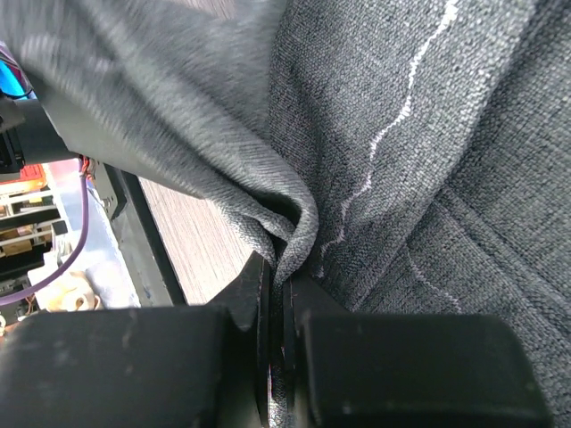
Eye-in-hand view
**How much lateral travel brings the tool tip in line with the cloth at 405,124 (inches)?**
right 1.3

